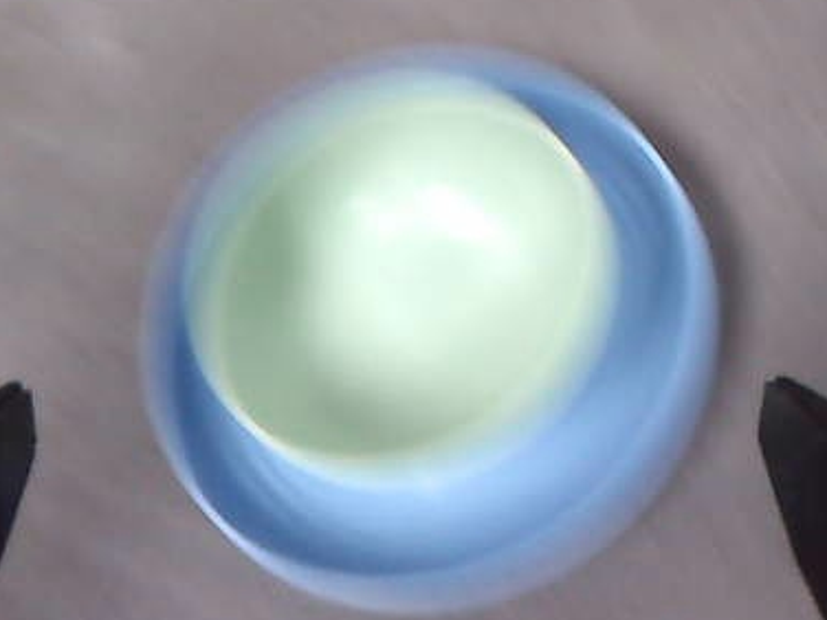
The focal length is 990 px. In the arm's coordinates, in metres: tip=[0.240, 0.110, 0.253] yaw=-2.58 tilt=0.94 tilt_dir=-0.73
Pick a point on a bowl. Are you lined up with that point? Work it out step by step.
Bowl: at (410, 271)
Spot straight below the gripper: (651, 614)
Offset right in the image ≈ -0.074 m
Offset up in the image ≈ 0.121 m
Image right, in the arm's axes = (cos(yaw), sin(yaw)) = (cos(-2.58), sin(-2.58)) = (-0.846, -0.533)
Image up, in the arm's axes = (-sin(yaw), cos(yaw)) = (0.533, -0.846)
Move = offset right × image right + offset up × image up = -0.074 × (-0.846, -0.533) + 0.121 × (0.533, -0.846) = (0.127, -0.063) m
Target = tip + move = (0.240, 0.110) + (0.127, -0.063) = (0.367, 0.047) m
Distance to move = √(0.127² + (-0.063)²) = 0.142 m
Lined up (within 0.02 m)? 0.142 ≥ 0.02, so no
